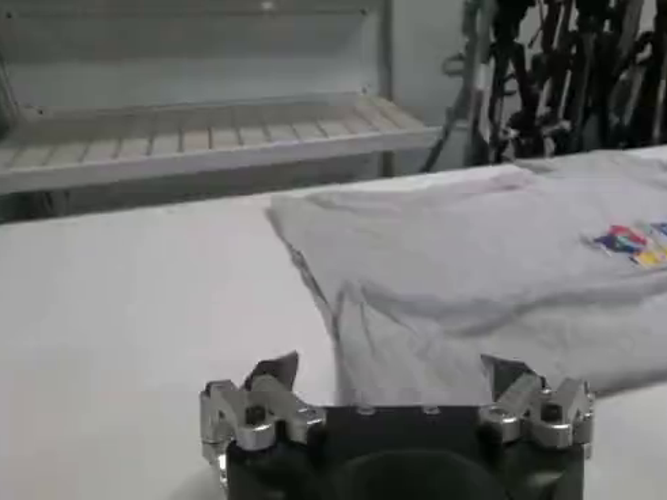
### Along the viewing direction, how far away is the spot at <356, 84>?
125.5 cm

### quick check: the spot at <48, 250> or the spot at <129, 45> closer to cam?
the spot at <48, 250>

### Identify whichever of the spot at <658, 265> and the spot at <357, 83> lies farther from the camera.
the spot at <357, 83>

